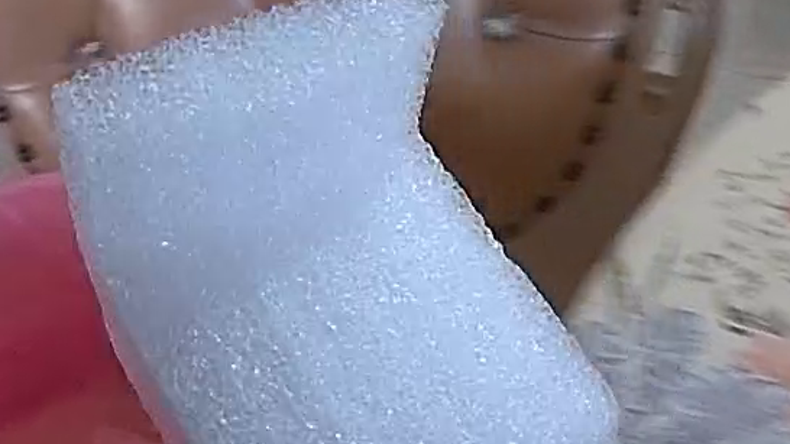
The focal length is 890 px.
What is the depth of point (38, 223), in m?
0.355
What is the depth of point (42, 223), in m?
0.355
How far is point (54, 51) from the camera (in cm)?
48.9
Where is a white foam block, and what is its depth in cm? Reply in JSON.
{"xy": [395, 423], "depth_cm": 10.4}
